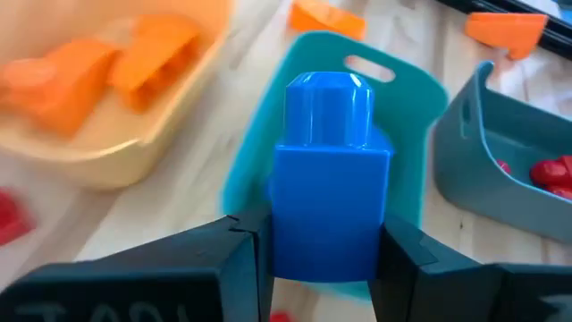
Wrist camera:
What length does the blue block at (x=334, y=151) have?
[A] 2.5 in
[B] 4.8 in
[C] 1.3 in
[A]
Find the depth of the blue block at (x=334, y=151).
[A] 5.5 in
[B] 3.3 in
[B]
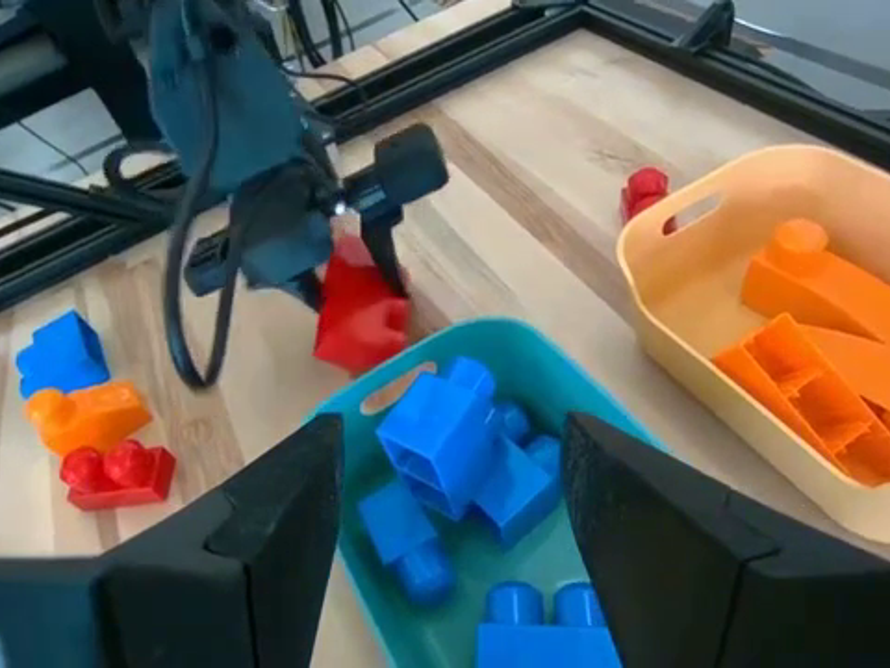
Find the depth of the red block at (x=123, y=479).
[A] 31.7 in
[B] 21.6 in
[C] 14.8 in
[C]
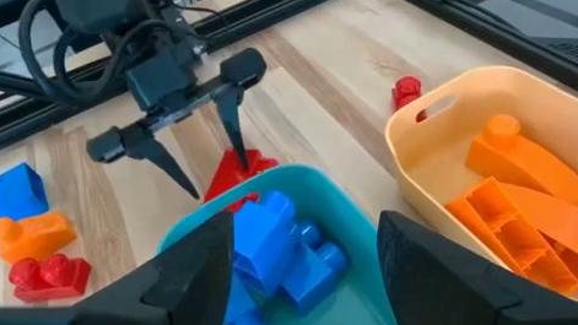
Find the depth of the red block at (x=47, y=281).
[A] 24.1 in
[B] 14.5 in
[B]
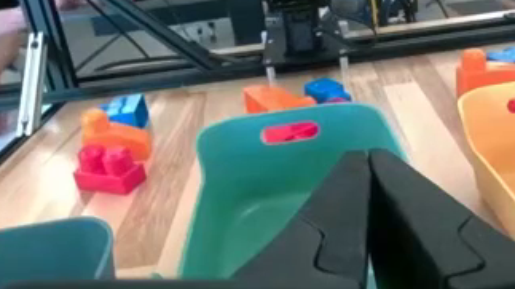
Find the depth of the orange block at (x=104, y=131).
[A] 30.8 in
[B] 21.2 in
[B]
